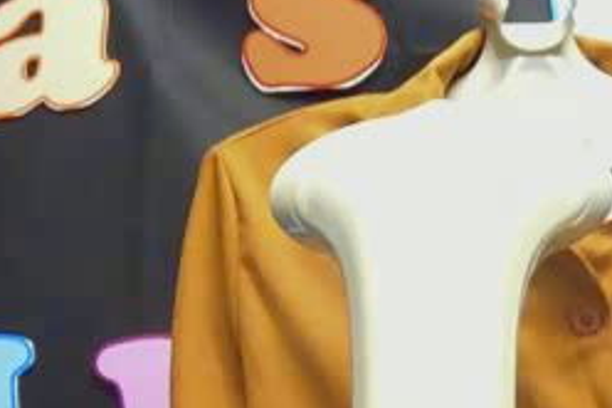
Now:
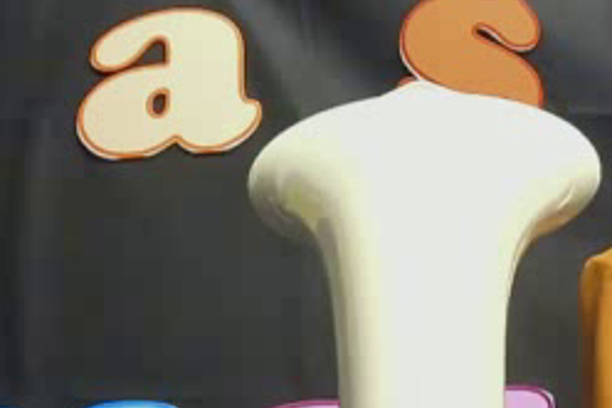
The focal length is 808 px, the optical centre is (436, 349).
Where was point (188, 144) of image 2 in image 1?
[53, 103]
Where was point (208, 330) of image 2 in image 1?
[60, 269]
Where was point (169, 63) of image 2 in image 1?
[42, 32]
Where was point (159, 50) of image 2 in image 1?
[35, 22]
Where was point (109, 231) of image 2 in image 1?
out of view
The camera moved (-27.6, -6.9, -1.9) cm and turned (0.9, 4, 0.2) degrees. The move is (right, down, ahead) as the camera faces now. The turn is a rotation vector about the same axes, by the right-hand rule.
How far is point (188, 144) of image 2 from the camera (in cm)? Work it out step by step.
In image 1: (53, 103)
Lens distortion: too large to triangulate
Estimated depth ~ 95.1 cm
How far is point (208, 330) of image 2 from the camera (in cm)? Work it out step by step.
In image 1: (60, 269)
Lens distortion: too large to triangulate
Estimated depth ~ 94.0 cm
